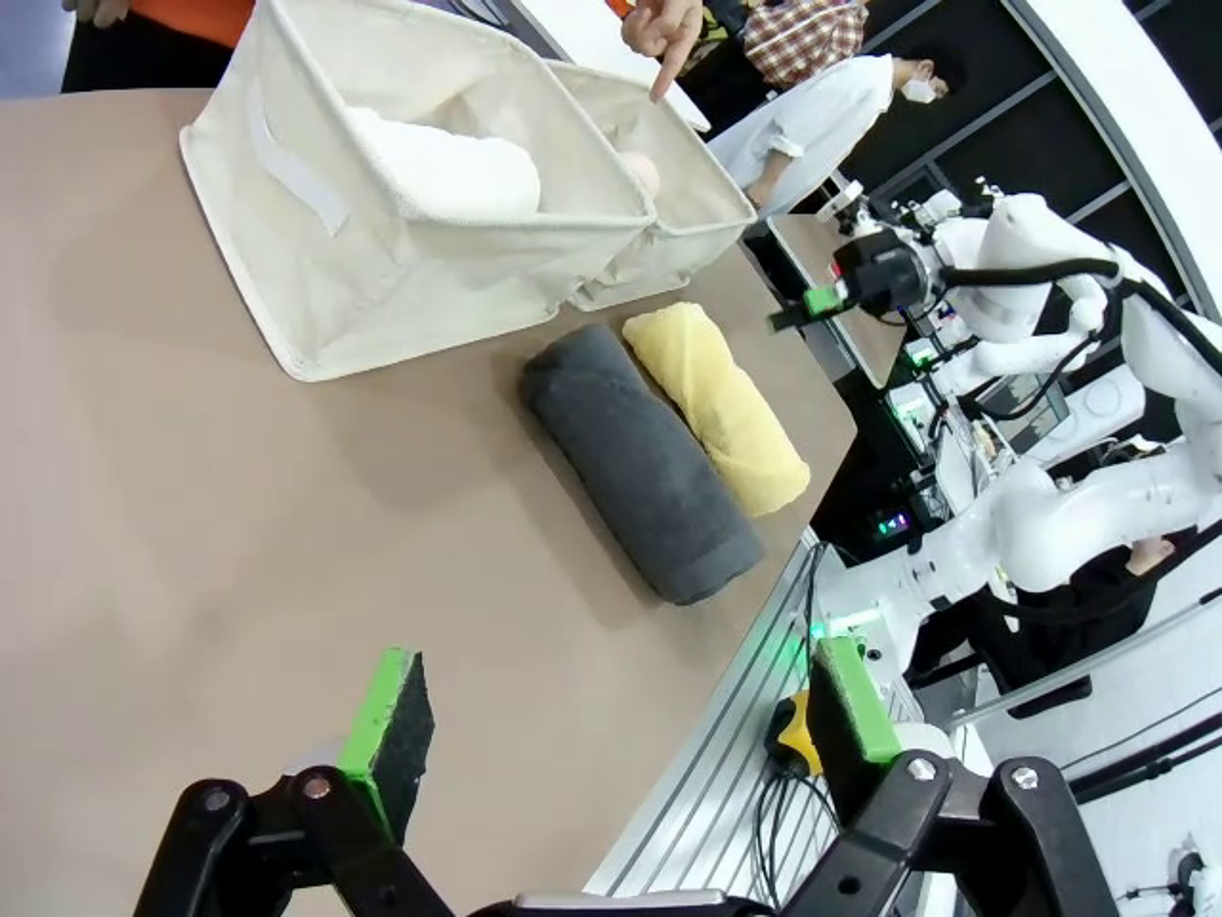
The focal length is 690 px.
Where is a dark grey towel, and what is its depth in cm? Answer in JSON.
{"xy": [655, 488], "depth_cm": 46.7}
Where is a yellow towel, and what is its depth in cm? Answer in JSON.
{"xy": [676, 342], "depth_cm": 62.2}
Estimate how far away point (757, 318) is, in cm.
97.9
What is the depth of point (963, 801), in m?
0.093
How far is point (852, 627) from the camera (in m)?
0.959
